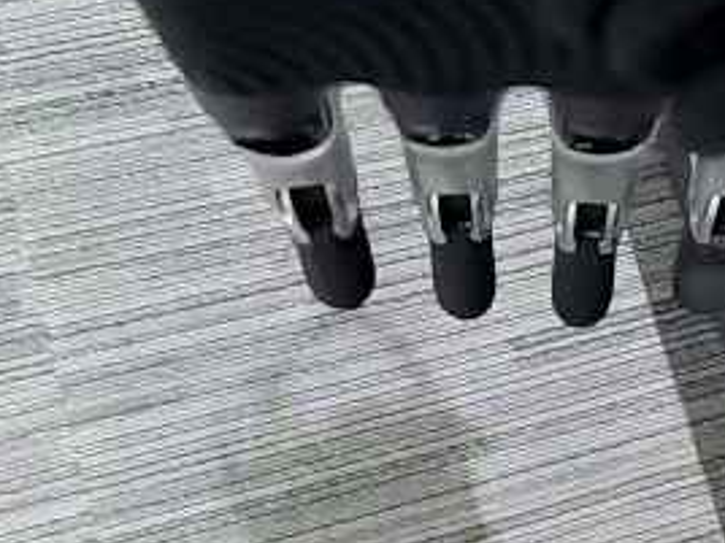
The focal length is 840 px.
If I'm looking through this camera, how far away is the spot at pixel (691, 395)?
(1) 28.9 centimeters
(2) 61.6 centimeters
(2)
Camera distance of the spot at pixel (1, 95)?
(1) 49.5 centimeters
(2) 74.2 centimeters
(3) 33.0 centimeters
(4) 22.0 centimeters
(2)
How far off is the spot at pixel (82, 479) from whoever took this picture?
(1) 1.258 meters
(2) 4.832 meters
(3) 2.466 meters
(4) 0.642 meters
(4)
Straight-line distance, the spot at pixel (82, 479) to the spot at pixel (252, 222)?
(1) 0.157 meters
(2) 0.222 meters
(2)
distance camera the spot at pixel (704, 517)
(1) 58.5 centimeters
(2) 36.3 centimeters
(1)
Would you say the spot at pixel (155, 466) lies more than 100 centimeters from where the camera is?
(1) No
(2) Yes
(1)
